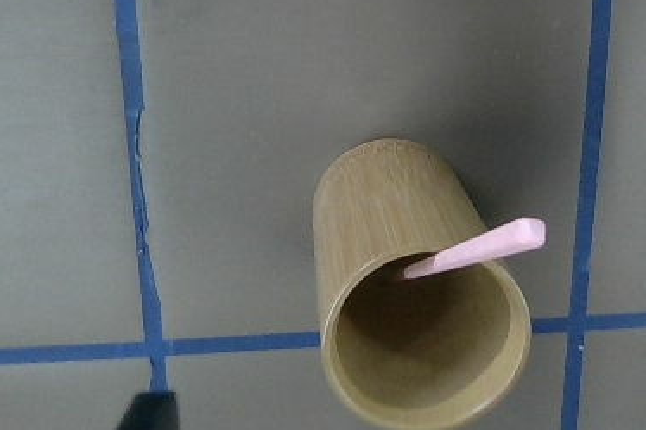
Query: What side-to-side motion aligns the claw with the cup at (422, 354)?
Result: Right 0.016 metres
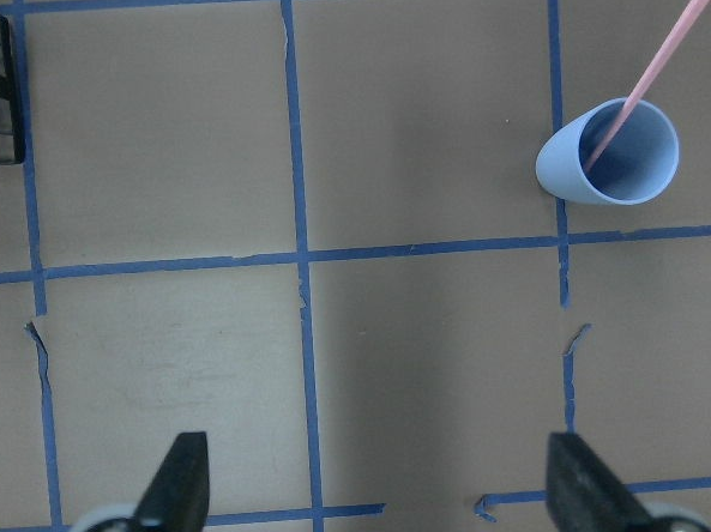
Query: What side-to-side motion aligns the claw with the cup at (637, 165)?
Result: Right 0.235 metres
